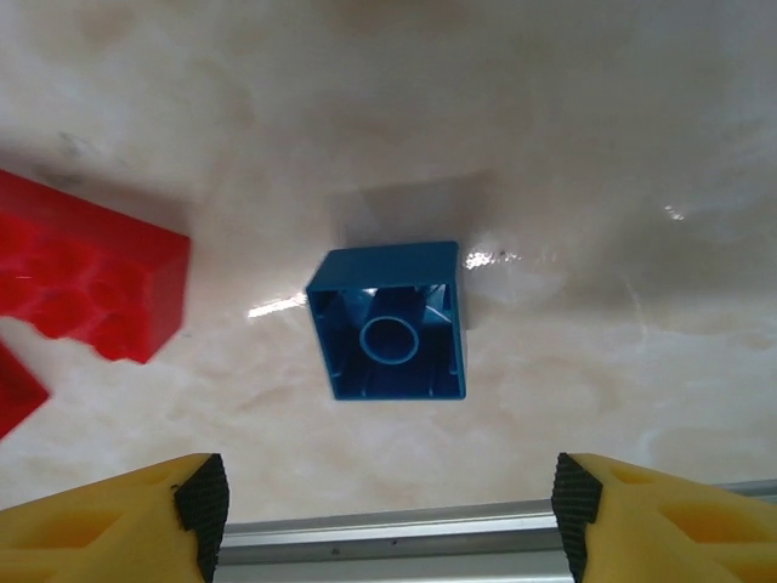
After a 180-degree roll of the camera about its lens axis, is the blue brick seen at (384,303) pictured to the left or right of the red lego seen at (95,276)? Left.
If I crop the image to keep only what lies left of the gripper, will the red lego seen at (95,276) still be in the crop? Yes.
